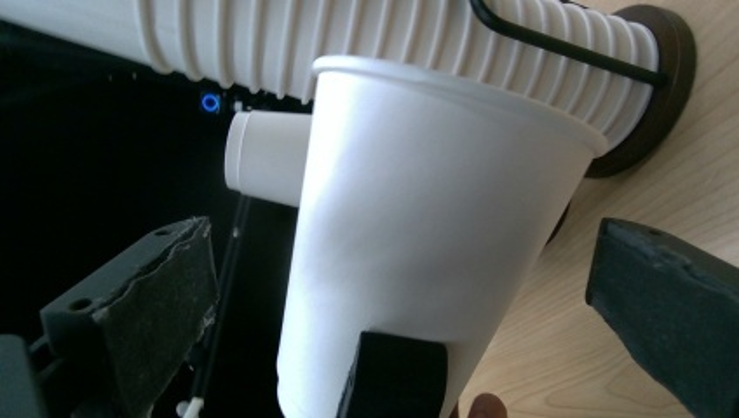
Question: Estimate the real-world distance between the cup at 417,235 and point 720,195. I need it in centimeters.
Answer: ~17.7 cm

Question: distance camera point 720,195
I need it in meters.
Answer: ~0.177 m

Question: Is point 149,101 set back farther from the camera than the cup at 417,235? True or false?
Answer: True

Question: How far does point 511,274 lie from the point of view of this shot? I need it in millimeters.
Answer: ~101 mm

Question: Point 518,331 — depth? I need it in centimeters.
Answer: ~31.8 cm

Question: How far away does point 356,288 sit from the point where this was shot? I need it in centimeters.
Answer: ~9.9 cm

